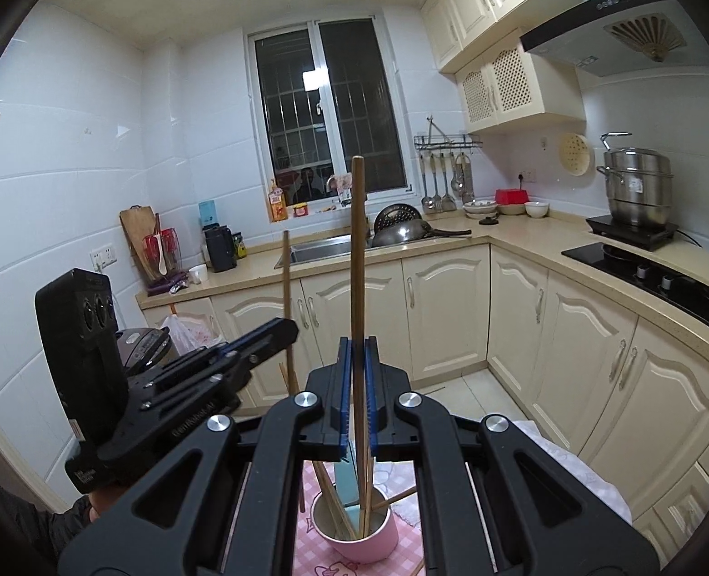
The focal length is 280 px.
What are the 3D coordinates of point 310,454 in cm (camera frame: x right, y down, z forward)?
(-1.2, 4.7, 6.8)

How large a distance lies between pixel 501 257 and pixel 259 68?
1.822m

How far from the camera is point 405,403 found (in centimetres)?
8.0

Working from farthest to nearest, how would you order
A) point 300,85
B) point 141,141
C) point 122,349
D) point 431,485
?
point 300,85, point 141,141, point 122,349, point 431,485

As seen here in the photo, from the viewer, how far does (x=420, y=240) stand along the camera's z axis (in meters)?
1.233

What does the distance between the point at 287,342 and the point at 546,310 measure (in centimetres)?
99.0

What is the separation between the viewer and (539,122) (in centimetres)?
100.9

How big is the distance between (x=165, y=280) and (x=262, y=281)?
0.578 m

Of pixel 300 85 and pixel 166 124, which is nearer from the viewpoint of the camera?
pixel 166 124

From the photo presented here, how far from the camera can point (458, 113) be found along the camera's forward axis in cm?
146.0

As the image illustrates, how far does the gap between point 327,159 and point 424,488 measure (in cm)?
177.0

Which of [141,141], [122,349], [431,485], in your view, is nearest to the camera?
[431,485]

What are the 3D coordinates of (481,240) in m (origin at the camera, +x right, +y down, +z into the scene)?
(0.574, -0.211, 1.162)

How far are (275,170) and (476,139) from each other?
51.43 inches

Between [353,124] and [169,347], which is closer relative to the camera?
[169,347]

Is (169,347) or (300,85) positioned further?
(300,85)

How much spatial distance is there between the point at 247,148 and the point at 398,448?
1.739 m

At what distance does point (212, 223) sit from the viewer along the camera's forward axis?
1.462 meters

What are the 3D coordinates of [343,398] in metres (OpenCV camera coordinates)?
(-0.003, 0.035, 0.084)

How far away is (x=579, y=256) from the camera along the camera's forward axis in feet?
2.321

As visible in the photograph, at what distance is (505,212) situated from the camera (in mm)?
1494

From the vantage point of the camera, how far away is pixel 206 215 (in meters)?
1.438

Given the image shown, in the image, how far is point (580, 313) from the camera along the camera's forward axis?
2.158 feet
